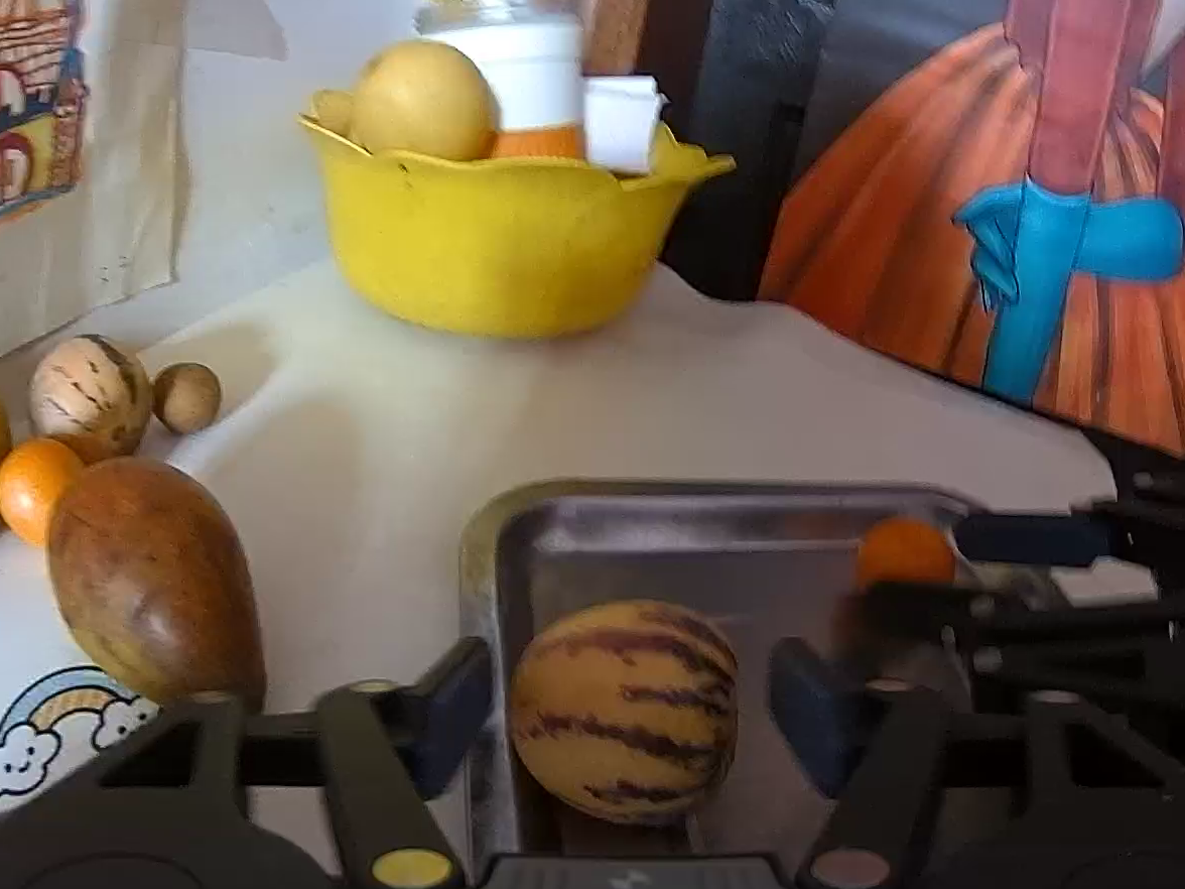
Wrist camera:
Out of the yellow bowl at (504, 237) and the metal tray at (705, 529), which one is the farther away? yellow bowl
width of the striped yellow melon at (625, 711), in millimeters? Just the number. 49
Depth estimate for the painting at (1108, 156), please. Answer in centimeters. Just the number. 54.9
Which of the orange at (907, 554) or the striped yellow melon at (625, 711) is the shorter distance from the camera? striped yellow melon
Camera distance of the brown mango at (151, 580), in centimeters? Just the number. 13.7
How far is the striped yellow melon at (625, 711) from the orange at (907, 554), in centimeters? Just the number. 12.4
